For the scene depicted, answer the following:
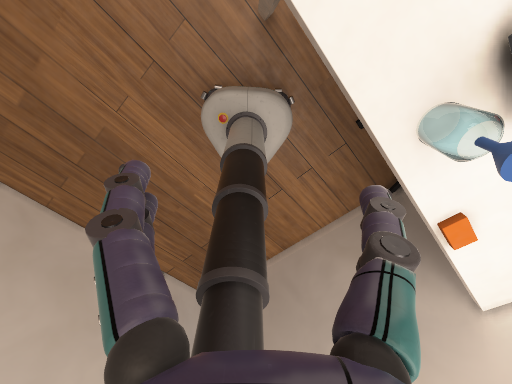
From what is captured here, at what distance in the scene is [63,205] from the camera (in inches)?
60.48

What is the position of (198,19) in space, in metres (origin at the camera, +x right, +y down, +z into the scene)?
(-0.256, -0.768, 0.978)

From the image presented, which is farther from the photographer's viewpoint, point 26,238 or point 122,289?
point 26,238

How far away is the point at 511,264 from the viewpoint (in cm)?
68.1

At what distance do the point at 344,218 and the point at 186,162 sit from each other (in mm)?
1153

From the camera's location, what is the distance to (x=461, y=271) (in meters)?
0.698

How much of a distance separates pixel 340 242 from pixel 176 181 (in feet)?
3.811

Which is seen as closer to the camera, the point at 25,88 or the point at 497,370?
the point at 497,370

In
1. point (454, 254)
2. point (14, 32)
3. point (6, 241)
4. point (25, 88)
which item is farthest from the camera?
point (6, 241)

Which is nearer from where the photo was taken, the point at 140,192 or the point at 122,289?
the point at 122,289

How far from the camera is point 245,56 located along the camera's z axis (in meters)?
1.057

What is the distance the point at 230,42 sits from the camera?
102.6cm

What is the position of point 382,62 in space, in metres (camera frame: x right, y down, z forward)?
(0.218, -0.223, 0.378)

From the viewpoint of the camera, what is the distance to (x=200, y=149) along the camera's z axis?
1317 mm

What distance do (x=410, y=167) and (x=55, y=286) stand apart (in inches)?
74.24

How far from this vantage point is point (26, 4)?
0.945 metres

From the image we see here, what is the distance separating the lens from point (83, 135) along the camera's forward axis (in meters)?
1.263

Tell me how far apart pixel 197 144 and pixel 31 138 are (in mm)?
953

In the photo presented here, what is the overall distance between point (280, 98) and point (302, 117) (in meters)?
0.326

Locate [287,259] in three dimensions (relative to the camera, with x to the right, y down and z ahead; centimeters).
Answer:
(24.6, 52.7, 171.4)

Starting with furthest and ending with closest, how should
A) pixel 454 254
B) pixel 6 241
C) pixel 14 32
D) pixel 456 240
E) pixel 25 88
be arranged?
pixel 6 241 → pixel 25 88 → pixel 14 32 → pixel 454 254 → pixel 456 240

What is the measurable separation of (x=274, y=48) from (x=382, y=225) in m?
1.191

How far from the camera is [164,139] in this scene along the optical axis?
1.280 meters
